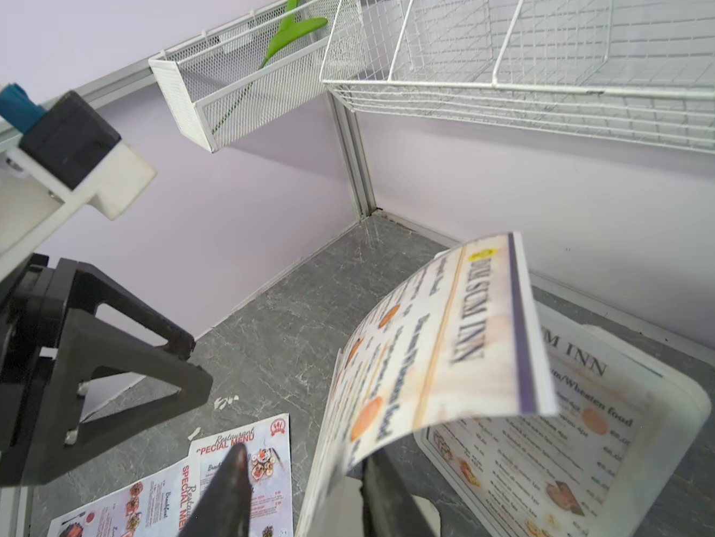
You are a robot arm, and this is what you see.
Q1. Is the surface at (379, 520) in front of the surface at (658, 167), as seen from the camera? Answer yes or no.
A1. Yes.

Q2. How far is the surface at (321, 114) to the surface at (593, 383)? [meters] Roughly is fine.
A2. Estimated: 0.58 m.

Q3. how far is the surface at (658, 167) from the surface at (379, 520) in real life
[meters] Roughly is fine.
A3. That's roughly 0.44 m.

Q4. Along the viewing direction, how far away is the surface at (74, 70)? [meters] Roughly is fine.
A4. Roughly 0.41 m.

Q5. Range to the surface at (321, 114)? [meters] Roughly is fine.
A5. Roughly 0.67 m.

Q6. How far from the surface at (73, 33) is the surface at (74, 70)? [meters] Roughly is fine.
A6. Best guess: 0.04 m.

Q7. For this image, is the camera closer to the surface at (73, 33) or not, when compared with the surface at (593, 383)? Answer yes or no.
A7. No.

